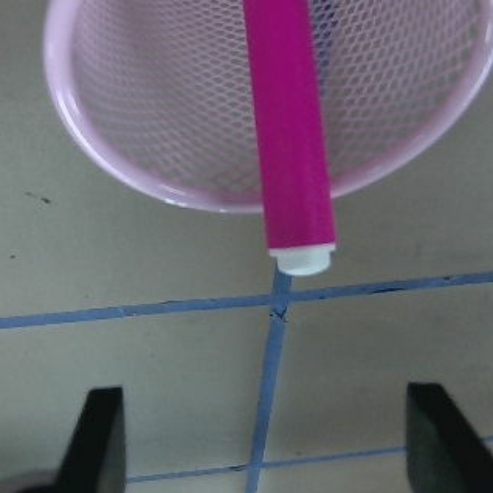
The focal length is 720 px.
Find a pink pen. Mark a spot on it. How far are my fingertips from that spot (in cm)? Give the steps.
Where the fingertips would meet: at (265, 425), depth ≈ 16.0 cm
Pink pen: at (282, 68), depth ≈ 13.8 cm
Ahead = object depth − fingertip depth = 13.8 − 16.0 = -2.2 cm
Right of the fingertips ≈ 0.2 cm
Down from the fingertips ≈ -7.7 cm
Distance = √(ahead² + right² + down²) = √((-2.2)² + 0.2² + (-7.7)²) = 8.0 cm
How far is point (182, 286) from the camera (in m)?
0.365
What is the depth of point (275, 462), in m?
0.557
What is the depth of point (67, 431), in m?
0.473
